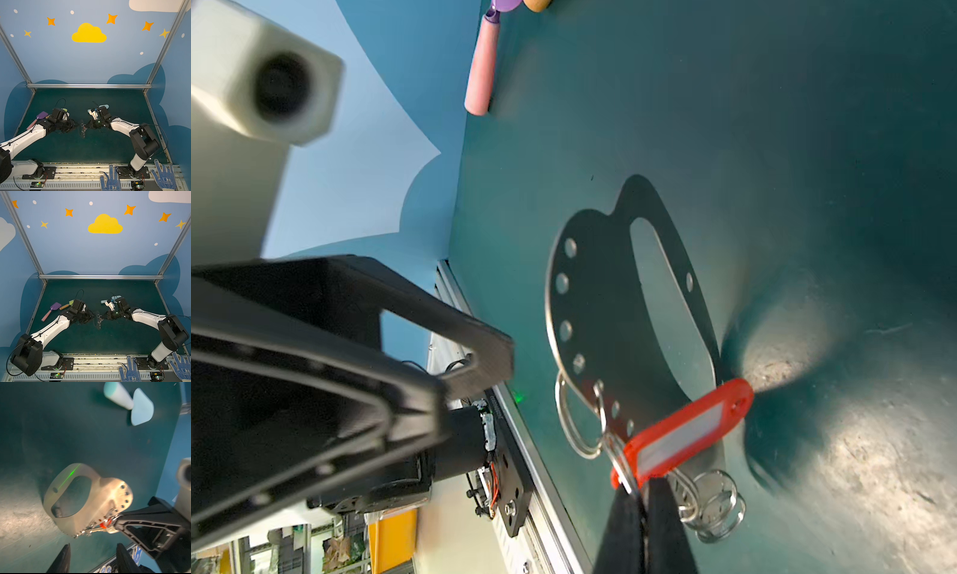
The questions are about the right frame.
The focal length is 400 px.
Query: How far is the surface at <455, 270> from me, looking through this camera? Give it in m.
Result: 0.622 metres.
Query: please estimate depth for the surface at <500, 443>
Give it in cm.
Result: 43.9 centimetres.
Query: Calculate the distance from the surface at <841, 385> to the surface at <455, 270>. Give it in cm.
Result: 55.3 centimetres.
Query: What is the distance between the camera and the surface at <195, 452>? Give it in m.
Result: 0.112 metres.
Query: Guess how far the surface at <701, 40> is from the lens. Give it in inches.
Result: 7.9 inches.
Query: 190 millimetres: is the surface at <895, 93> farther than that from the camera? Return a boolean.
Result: False
